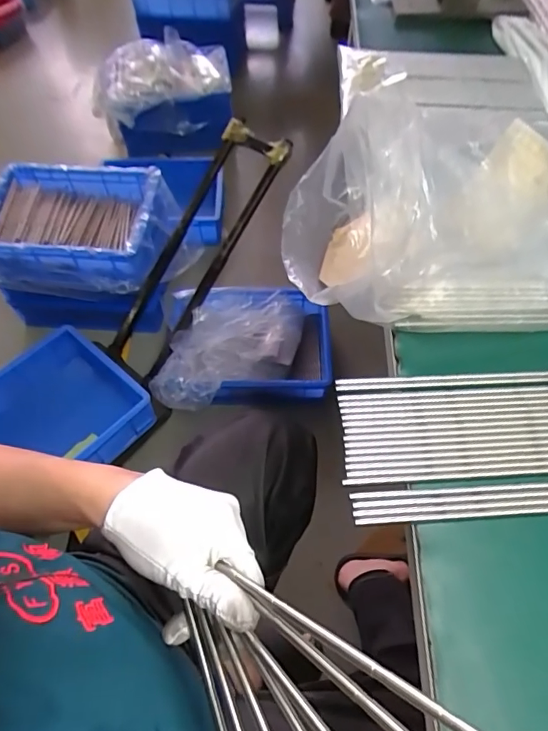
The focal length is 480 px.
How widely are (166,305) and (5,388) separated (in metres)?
0.409

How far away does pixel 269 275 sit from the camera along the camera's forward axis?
64.84 inches

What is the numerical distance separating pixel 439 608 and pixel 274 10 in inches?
87.27

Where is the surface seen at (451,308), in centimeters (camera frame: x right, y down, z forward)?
(16.8, -5.4, 45.3)

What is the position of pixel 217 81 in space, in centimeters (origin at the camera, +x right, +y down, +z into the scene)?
(-16.3, -81.5, 137.7)

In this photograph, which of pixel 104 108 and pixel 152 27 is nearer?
pixel 104 108

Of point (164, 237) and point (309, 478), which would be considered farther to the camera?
point (164, 237)

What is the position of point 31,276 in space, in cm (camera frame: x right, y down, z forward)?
(-53.6, -19.7, 106.0)

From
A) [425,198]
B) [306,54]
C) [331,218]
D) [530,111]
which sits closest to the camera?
[425,198]

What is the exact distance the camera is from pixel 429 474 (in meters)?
0.379

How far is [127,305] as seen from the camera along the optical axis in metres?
1.164

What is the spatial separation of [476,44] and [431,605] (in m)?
0.815

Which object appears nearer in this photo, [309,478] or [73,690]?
[73,690]

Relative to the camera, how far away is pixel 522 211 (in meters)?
0.440

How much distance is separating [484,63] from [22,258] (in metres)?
0.936

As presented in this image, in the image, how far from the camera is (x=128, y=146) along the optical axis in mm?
1463

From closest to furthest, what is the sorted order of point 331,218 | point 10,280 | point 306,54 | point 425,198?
point 425,198 → point 331,218 → point 10,280 → point 306,54

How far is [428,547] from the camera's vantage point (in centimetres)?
34.7

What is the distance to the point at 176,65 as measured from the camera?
1358 millimetres

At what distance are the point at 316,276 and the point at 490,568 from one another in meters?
0.307

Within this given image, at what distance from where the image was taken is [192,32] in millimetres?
1530

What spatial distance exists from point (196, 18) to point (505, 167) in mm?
1445

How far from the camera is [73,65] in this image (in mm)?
1701
